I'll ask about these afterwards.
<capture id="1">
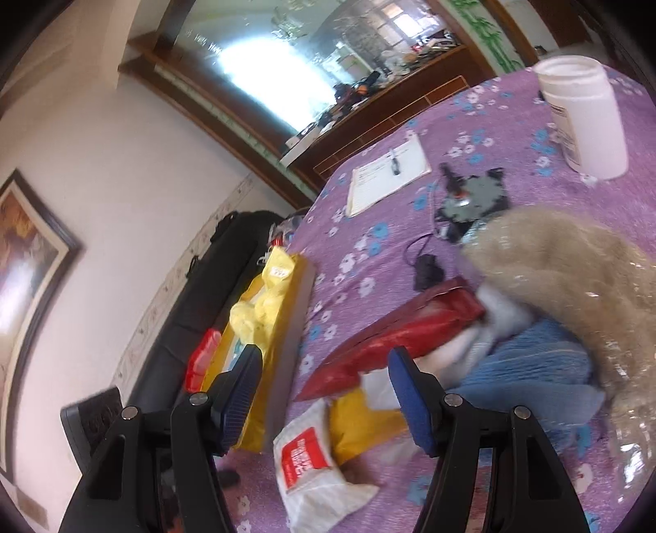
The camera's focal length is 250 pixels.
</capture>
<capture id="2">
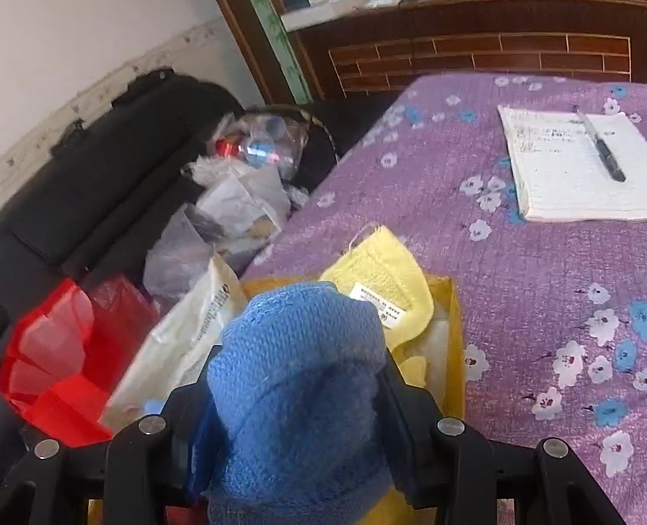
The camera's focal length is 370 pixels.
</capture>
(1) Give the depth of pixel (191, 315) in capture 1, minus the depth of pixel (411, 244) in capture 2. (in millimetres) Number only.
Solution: 878
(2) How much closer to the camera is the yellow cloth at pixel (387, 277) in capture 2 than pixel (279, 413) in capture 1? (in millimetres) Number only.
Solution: 44
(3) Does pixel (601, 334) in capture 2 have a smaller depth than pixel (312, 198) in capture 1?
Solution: Yep.
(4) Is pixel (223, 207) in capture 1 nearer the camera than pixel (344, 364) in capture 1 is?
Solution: Nope.
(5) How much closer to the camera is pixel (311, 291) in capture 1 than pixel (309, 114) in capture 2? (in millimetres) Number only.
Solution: 776
